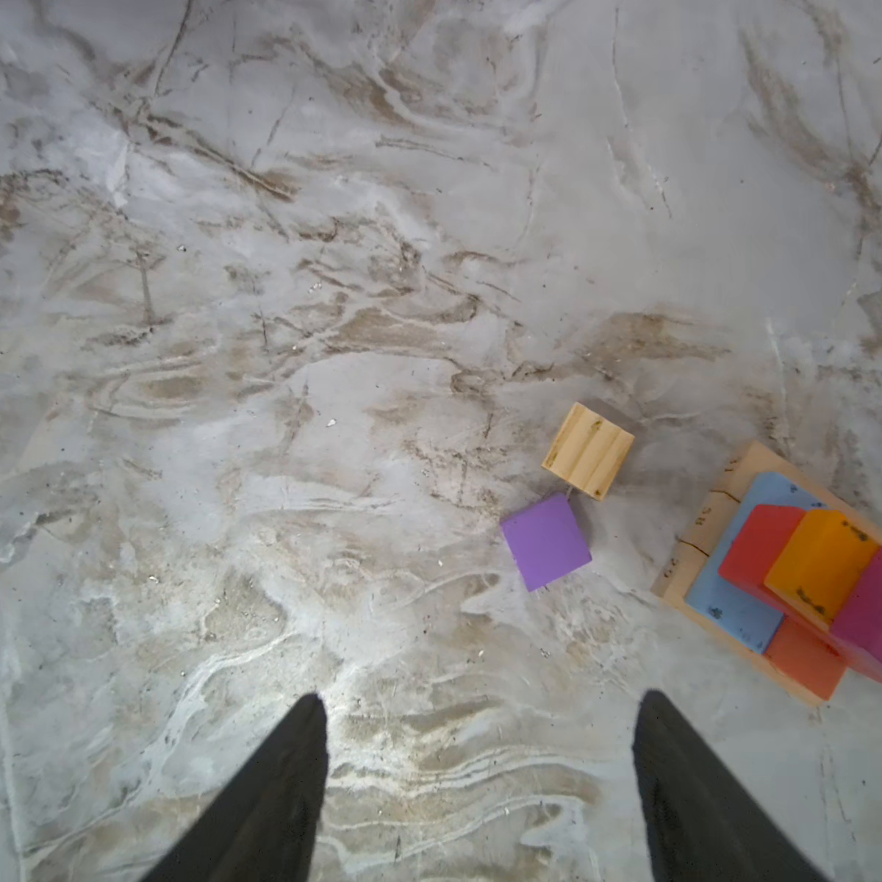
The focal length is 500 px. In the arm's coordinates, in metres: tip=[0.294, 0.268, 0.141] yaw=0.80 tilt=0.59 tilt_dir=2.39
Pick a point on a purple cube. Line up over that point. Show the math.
Purple cube: pixel (545, 542)
Going straight down, the gripper lands at: (480, 595)
Offset right in the image: about 0.027 m
Offset up in the image: about 0.022 m
Image right, in the arm's axes = (cos(yaw), sin(yaw)) = (cos(0.80), sin(0.80)) = (0.697, 0.717)
Image up, in the arm's axes = (-sin(yaw), cos(yaw)) = (-0.717, 0.697)
Move = offset right * image right + offset up * image up = 0.027 * (0.697, 0.717) + 0.022 * (-0.717, 0.697) = (0.003, 0.035) m
Goal = tip + move = (0.294, 0.268) + (0.003, 0.035) = (0.297, 0.303) m
Length of the move = sqrt(0.003^2 + 0.035^2) = 0.035 m
Lined up already (within 0.02 m)? 0.035 >= 0.02, so no
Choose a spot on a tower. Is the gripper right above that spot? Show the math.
Tower: pixel (818, 579)
Going straight down, the gripper lands at: (480, 595)
Offset right in the image: about 0.101 m
Offset up in the image: about 0.017 m
Image right, in the arm's axes = (cos(yaw), sin(yaw)) = (cos(0.80), sin(0.80)) = (0.697, 0.717)
Image up, in the arm's axes = (-sin(yaw), cos(yaw)) = (-0.717, 0.697)
Move = offset right * image right + offset up * image up = 0.101 * (0.697, 0.717) + 0.017 * (-0.717, 0.697) = (0.058, 0.084) m
Goal = tip + move = (0.294, 0.268) + (0.058, 0.084) = (0.352, 0.352) m
Length of the move = sqrt(0.058^2 + 0.084^2) = 0.102 m
Lined up (within 0.02 m)? 0.102 >= 0.02, so no
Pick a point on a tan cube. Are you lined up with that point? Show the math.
Tan cube: pixel (590, 451)
Going straight down, the gripper lands at: (480, 595)
Offset right in the image: about 0.046 m
Offset up in the image: about 0.057 m
Image right, in the arm's axes = (cos(yaw), sin(yaw)) = (cos(0.80), sin(0.80)) = (0.697, 0.717)
Image up, in the arm's axes = (-sin(yaw), cos(yaw)) = (-0.717, 0.697)
Move = offset right * image right + offset up * image up = 0.046 * (0.697, 0.717) + 0.057 * (-0.717, 0.697) = (-0.009, 0.073) m
Goal = tip + move = (0.294, 0.268) + (-0.009, 0.073) = (0.285, 0.341) m
Length of the move = sqrt((-0.009)^2 + 0.073^2) = 0.074 m
Lined up (within 0.02 m)? 0.074 >= 0.02, so no
